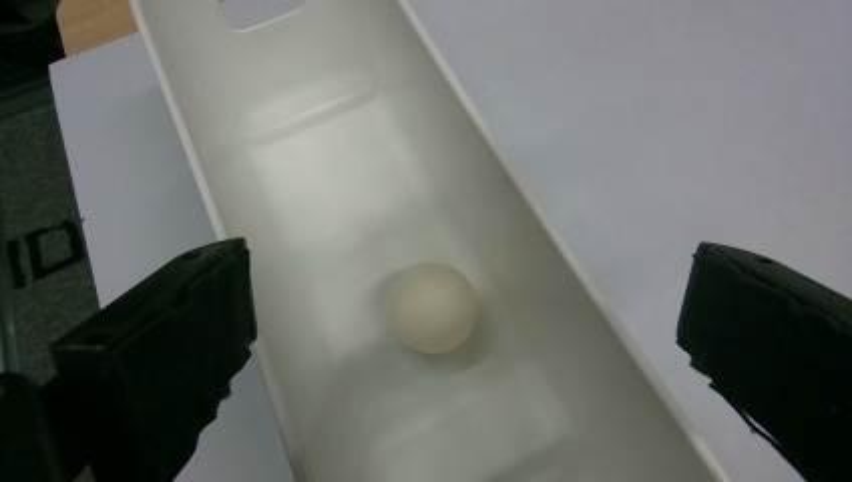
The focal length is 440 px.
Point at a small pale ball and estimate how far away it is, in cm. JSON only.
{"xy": [433, 308], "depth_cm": 19.2}
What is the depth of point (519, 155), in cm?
25.0
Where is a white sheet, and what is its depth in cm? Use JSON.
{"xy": [652, 121], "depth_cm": 25.5}
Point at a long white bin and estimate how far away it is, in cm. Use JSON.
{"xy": [523, 201], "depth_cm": 14.0}
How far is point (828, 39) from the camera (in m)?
0.272
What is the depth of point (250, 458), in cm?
20.6
